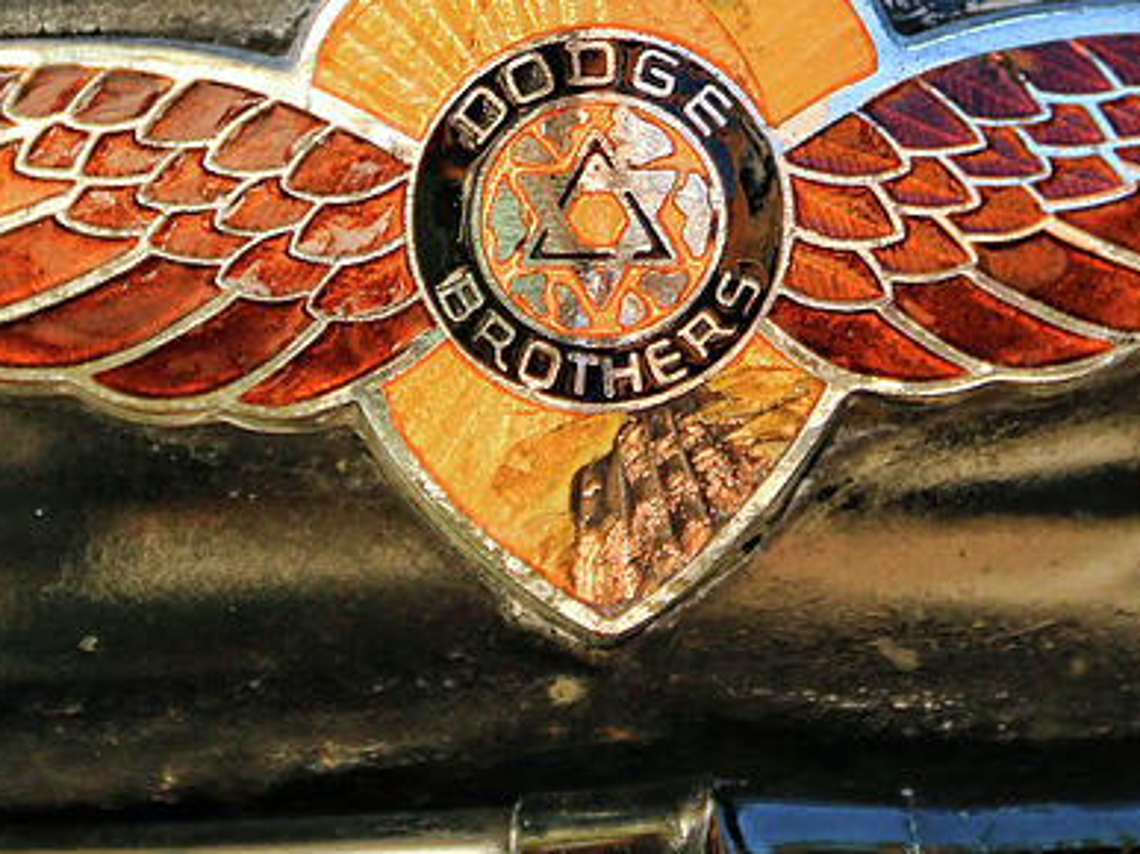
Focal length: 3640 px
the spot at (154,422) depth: 268 mm
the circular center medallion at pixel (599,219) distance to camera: 260 mm
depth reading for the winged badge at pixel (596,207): 260 mm
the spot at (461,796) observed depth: 275 mm
